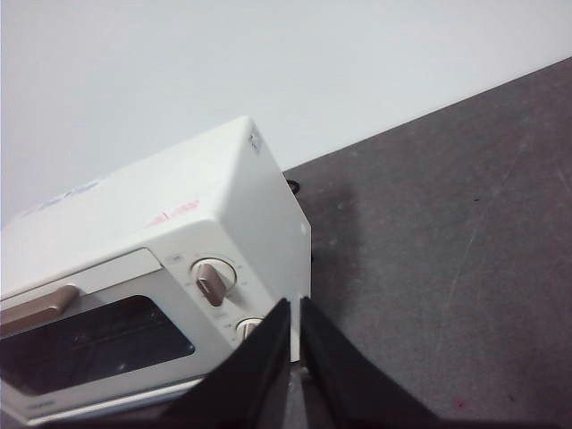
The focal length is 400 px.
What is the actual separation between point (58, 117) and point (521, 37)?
80.7 centimetres

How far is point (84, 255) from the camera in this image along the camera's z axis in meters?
0.325

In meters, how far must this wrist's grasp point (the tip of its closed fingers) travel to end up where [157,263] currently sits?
0.217

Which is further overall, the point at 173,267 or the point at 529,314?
the point at 529,314

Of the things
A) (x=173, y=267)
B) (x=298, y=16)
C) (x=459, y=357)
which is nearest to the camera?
(x=173, y=267)

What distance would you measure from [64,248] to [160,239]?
118 millimetres

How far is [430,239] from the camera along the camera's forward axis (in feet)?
1.539

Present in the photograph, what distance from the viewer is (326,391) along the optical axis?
0.073 meters

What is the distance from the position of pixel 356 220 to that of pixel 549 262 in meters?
0.239

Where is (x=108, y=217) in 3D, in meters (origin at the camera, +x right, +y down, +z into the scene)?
(-0.170, 0.004, 0.372)

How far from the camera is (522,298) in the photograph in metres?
0.362

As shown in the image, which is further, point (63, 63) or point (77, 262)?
point (63, 63)

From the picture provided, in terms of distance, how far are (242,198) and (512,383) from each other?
257 millimetres

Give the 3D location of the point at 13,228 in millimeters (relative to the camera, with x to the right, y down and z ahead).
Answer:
(-339, 18, 491)

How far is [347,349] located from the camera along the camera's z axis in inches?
3.41

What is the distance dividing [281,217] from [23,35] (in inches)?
22.58

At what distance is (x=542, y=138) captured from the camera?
0.527 metres

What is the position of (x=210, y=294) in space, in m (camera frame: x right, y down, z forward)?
(-0.063, 0.062, 0.306)

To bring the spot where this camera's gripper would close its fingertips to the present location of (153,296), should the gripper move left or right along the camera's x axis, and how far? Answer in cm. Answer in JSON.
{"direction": "left", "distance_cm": 11.7}

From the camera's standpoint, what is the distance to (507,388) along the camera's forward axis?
0.309 m

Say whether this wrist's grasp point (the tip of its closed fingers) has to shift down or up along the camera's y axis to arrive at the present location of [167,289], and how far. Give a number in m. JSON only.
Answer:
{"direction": "down", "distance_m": 0.033}

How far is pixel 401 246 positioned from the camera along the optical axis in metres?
0.481

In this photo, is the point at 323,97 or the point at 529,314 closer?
the point at 529,314

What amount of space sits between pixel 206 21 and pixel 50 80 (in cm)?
30.1

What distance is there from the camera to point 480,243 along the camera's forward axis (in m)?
0.434

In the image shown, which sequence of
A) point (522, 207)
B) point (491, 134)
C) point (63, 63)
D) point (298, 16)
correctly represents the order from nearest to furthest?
1. point (522, 207)
2. point (491, 134)
3. point (298, 16)
4. point (63, 63)

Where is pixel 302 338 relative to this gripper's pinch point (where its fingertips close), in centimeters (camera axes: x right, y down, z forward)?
(0.1, 0.1, -2.3)
